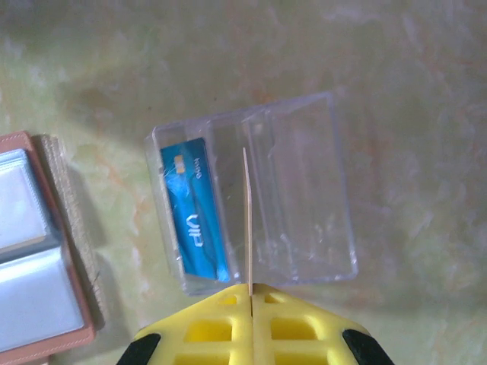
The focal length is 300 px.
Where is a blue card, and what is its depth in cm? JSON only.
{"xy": [185, 160], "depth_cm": 18.2}
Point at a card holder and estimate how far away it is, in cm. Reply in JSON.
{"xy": [46, 321], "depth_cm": 20.9}
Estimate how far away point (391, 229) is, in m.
0.230
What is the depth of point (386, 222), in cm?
22.9
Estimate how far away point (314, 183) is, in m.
0.223
